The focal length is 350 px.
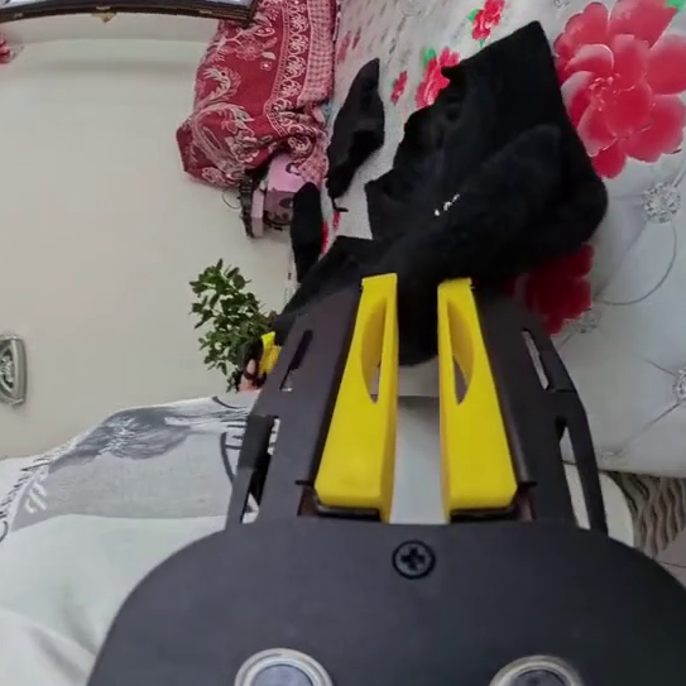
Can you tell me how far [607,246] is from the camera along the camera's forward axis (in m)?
0.255

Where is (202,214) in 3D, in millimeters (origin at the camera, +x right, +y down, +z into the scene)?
(-754, -643, 1721)

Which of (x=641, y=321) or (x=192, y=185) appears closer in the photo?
(x=641, y=321)

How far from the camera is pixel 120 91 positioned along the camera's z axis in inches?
62.74

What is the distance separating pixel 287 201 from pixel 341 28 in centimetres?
88.5

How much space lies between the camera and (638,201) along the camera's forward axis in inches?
8.51

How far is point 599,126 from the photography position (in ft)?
0.782

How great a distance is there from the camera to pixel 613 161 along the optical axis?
232 millimetres

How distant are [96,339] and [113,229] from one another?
55.9 cm

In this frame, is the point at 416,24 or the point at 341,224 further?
the point at 341,224

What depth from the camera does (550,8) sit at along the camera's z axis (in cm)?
25.4

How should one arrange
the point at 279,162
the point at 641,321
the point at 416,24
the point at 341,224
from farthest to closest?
the point at 279,162
the point at 341,224
the point at 416,24
the point at 641,321

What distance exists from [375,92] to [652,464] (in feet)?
3.180

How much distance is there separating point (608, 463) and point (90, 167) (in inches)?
92.93

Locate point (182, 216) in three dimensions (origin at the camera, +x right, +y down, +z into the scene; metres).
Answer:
(-0.858, -0.622, 1.698)

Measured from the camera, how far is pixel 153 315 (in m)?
1.656

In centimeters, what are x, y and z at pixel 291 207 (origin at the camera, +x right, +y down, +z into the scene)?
(-24.9, -60.3, 153.5)

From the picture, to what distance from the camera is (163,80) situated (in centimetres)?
166.1

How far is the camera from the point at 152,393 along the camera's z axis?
164.1 centimetres

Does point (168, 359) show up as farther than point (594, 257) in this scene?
Yes

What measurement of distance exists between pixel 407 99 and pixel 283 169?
0.881 metres

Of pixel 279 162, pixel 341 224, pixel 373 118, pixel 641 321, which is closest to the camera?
pixel 641 321

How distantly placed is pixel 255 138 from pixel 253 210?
347 mm
